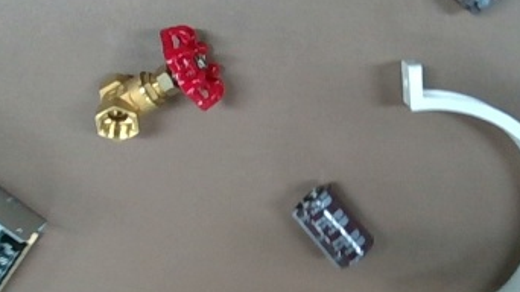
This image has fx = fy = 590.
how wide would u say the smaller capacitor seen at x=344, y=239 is 1.1 inches
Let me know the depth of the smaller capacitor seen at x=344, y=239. 14.1 inches
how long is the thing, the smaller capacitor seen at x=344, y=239 2.0 inches
